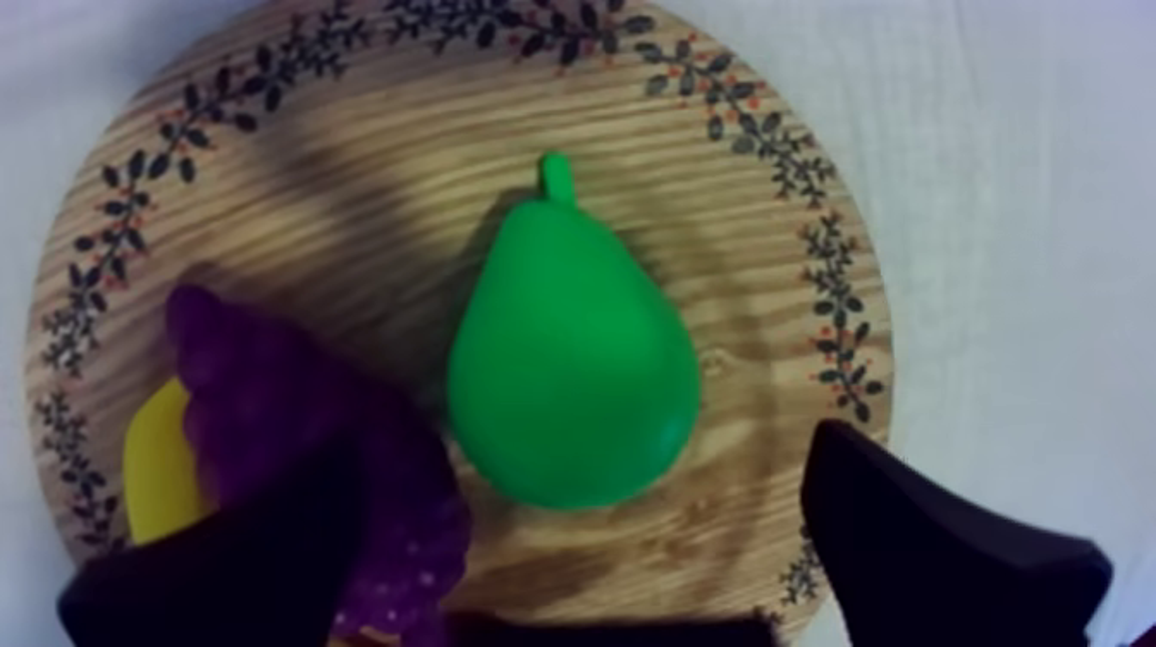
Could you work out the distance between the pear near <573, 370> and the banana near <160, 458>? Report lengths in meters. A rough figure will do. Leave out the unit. 0.13
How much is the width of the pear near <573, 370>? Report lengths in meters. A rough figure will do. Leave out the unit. 0.07
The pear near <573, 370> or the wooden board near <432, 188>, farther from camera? wooden board
